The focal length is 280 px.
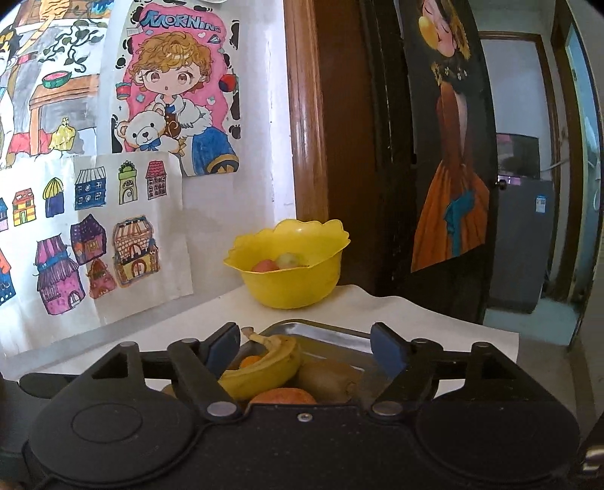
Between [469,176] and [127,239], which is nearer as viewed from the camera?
[127,239]

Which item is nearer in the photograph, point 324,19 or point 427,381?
point 427,381

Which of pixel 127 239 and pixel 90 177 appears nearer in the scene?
pixel 90 177

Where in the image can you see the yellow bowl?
(291,274)

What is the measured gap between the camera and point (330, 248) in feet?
1.659

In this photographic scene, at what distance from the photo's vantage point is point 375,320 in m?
0.410

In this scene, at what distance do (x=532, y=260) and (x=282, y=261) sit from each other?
5.231ft

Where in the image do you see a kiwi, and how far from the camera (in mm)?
(328, 378), 248 mm

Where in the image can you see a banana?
(264, 369)

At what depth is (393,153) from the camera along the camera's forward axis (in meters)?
0.672

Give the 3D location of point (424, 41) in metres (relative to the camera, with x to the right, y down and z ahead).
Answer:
(0.393, -0.727, 0.657)

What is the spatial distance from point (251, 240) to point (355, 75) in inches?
17.53

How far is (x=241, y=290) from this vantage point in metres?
0.536

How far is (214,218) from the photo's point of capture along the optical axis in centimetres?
50.7

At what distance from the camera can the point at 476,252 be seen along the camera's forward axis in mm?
1060

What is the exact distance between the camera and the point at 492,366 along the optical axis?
72 mm

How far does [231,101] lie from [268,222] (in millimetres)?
275

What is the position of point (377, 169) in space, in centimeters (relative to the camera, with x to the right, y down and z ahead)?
(17.9, -23.0, 66.3)

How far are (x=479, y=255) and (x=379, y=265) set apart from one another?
67.9 centimetres

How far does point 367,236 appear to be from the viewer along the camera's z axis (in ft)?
2.221
